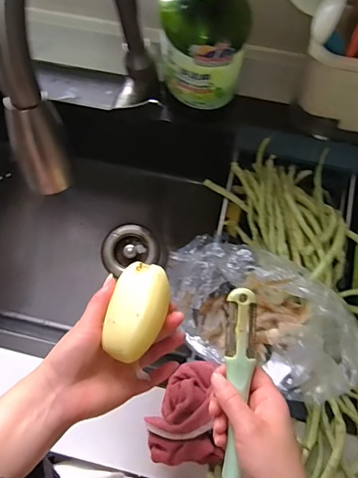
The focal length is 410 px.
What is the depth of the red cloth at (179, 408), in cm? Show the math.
Opposite edges: (185, 362), (185, 463)
Real size ≈ 12.0 cm
Size in pixels = 463 - 362 = 101 px
Depth = focal length * real size / size in pixels = 410 * 12.0 / 101 = 48.7 cm
